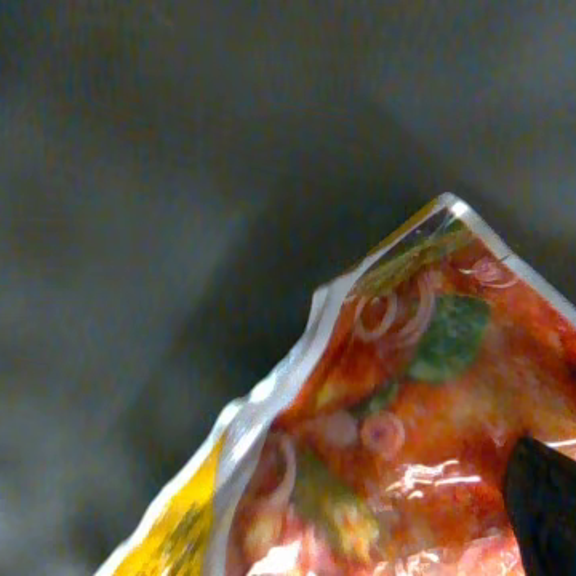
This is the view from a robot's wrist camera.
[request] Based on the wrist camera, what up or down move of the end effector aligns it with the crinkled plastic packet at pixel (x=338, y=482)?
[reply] down by 1.2 centimetres
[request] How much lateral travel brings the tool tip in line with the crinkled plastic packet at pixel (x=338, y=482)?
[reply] right by 1.9 centimetres
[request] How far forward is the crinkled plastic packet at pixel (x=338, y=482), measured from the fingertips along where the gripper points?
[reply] about 0.9 centimetres
